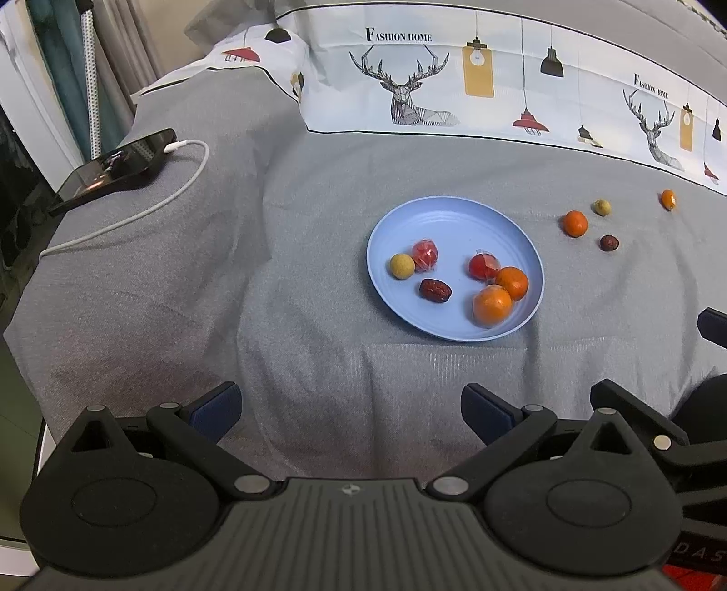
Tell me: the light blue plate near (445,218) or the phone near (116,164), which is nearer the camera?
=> The phone
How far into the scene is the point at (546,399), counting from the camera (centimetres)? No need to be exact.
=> 27 centimetres
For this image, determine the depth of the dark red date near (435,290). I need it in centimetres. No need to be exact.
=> 33 centimetres
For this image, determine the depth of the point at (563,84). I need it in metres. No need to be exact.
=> 0.48 metres
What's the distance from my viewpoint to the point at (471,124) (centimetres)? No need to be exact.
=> 53 centimetres
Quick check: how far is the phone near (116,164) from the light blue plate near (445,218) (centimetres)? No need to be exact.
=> 37 centimetres
